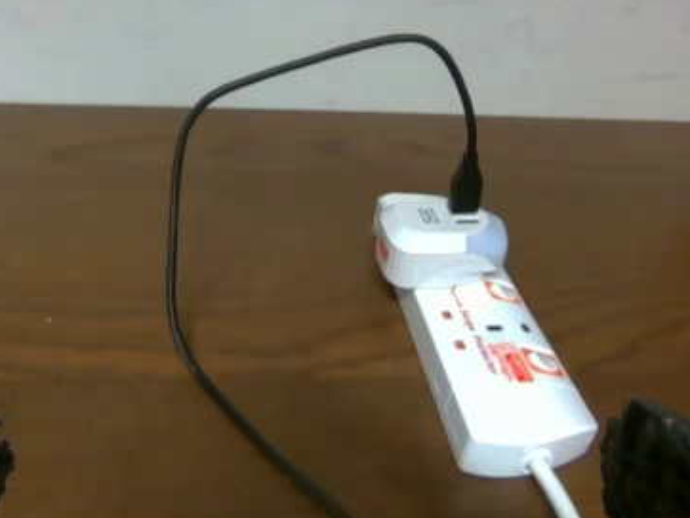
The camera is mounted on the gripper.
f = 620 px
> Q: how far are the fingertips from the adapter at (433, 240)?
25.9 centimetres.
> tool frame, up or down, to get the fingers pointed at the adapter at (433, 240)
Down.
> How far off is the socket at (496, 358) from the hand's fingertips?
22.9 centimetres.
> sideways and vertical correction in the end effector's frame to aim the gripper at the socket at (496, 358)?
Right 9.9 centimetres, then down 10.6 centimetres.
